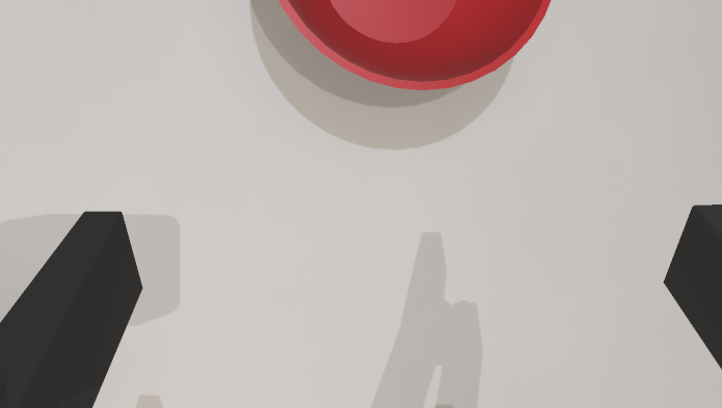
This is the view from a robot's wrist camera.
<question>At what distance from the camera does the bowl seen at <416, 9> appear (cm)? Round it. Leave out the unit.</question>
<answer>24</answer>
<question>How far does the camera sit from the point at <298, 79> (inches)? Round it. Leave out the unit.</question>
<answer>9</answer>
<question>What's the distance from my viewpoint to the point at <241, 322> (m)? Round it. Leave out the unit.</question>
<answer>0.23</answer>
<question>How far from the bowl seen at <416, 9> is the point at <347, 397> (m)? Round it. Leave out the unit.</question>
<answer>0.16</answer>
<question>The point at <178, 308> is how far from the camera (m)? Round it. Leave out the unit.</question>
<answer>0.22</answer>
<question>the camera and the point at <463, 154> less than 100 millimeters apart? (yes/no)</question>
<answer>No.</answer>
